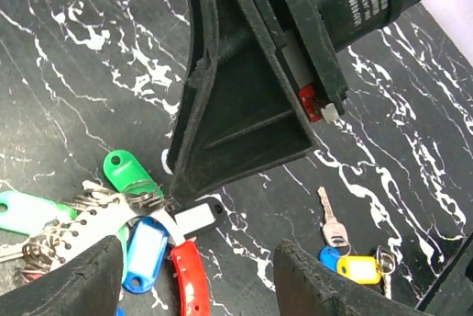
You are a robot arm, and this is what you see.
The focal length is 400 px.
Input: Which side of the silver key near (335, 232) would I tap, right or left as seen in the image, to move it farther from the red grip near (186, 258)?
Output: Left
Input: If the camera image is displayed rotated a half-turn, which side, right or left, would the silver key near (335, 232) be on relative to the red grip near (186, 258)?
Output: Left
